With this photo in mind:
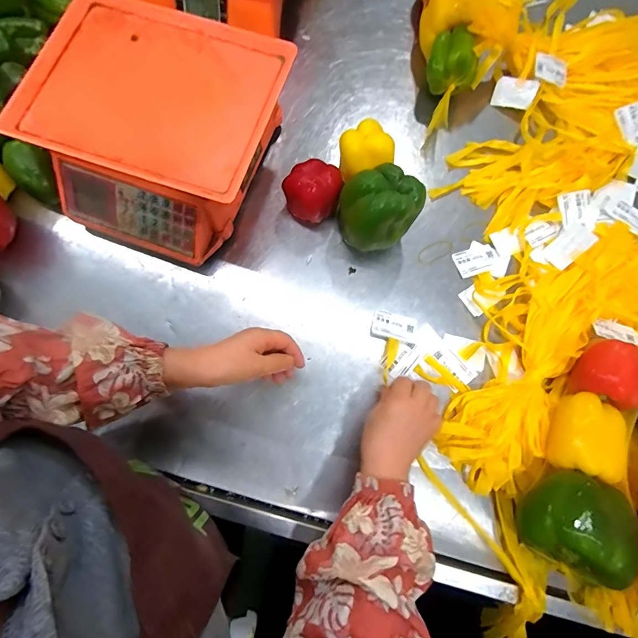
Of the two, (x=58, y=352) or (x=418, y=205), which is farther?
(x=418, y=205)

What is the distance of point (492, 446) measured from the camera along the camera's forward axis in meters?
0.447

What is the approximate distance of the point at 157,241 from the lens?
49.4 cm

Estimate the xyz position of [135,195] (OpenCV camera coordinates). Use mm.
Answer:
(-233, -156, 465)

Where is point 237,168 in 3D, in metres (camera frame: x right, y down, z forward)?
(-0.096, -0.177, 0.429)

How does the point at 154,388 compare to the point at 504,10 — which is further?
the point at 504,10

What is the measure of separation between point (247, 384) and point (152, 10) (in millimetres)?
501

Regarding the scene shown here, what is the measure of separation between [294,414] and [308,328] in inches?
4.62

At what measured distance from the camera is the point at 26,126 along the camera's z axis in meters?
0.435

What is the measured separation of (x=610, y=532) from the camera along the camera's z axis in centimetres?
37.7

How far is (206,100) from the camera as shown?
453 millimetres

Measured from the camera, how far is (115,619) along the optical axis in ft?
0.645

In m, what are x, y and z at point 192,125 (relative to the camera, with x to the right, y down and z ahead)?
(-0.159, -0.243, 0.459)

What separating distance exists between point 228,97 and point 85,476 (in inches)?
17.11

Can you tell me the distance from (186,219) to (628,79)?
703 millimetres

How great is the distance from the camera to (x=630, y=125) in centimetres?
54.0

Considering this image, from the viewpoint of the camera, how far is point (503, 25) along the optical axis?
0.520m

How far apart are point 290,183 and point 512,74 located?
42.0 centimetres

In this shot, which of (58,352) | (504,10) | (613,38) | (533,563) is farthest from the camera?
(613,38)

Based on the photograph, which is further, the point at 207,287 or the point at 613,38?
the point at 613,38

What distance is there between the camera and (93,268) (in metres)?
0.522

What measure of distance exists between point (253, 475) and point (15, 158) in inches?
20.65

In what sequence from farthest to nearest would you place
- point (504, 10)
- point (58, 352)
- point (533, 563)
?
point (504, 10) → point (533, 563) → point (58, 352)
